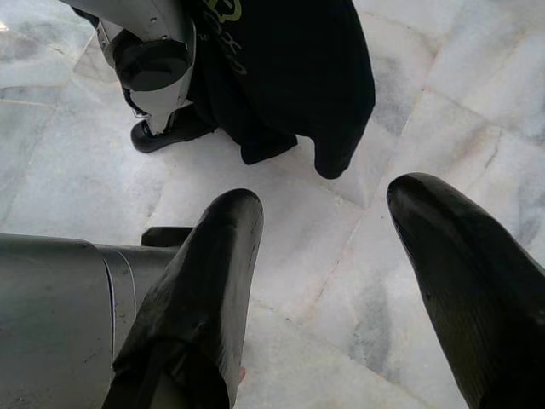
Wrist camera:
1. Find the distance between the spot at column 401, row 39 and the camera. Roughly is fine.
761 millimeters.
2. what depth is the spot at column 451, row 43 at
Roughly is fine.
767 millimeters.
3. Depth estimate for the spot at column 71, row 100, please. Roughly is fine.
693 millimeters.
